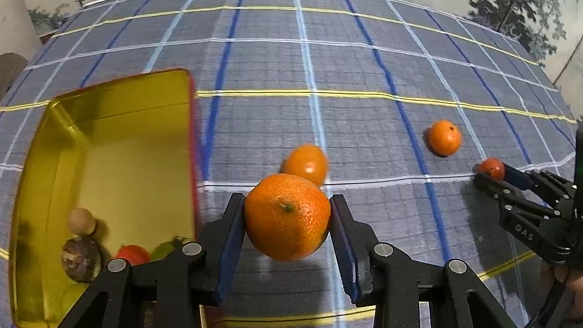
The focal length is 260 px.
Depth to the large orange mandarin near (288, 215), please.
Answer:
9.8 cm.
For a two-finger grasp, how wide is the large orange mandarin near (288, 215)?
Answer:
3.6 cm.
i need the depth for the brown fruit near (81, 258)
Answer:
12.8 cm.
